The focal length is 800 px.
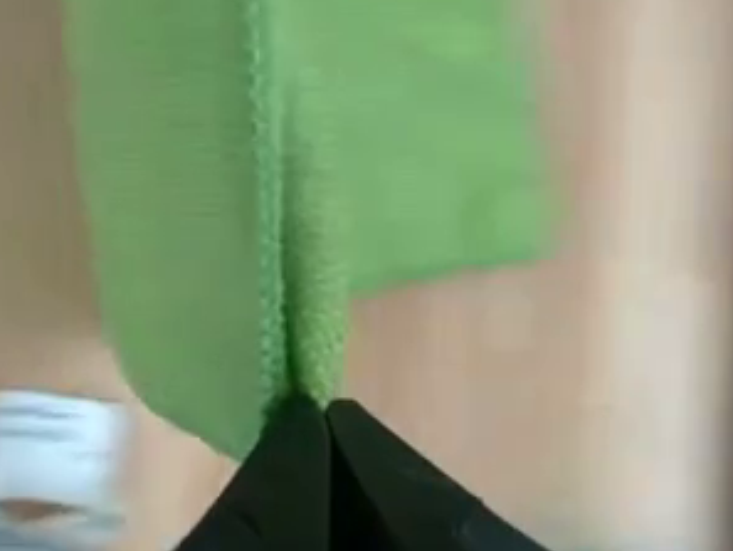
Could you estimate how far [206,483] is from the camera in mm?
277

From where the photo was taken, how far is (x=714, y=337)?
410mm

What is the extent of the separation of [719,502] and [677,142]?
0.175 meters

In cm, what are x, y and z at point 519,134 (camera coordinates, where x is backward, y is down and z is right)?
(-35.3, -5.9, 6.3)

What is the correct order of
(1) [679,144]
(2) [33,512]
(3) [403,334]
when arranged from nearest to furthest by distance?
(2) [33,512] < (3) [403,334] < (1) [679,144]

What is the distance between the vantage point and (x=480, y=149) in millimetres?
342

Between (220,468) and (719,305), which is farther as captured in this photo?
(719,305)

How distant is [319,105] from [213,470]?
14.0cm

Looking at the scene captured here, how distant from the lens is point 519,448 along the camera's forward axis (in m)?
0.349

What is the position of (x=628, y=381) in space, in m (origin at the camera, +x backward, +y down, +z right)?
(-0.382, 0.049, 0.117)

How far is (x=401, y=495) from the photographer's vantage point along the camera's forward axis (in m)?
0.076

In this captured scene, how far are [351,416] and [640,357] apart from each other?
31.7cm

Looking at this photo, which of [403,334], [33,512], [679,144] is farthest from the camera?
[679,144]

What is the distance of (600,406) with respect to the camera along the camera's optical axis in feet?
1.225

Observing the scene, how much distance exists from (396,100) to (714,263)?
7.47 inches

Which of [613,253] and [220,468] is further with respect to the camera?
[613,253]

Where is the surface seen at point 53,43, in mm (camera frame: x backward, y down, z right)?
(-256, -77, -104)

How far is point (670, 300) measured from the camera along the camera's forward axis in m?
0.396

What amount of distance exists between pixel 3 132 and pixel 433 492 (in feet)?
0.727

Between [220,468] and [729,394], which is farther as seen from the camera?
[729,394]

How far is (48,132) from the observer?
0.254 meters

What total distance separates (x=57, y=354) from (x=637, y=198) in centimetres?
26.9

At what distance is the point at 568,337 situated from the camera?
1.197ft
